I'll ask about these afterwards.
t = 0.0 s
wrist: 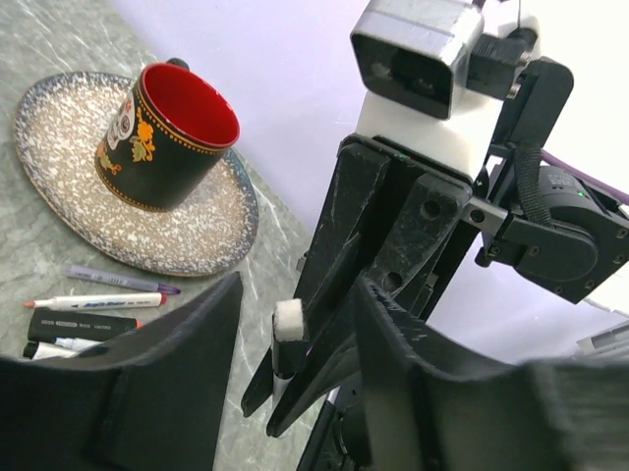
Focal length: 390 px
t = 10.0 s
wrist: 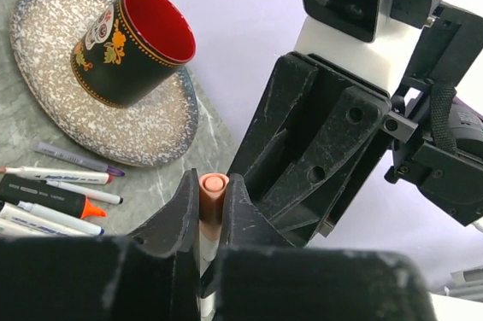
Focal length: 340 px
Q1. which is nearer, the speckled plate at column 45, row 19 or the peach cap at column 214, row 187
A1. the peach cap

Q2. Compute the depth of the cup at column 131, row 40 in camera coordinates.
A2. 34.3cm

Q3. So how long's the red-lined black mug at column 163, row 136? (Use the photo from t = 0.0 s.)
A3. 14.7cm

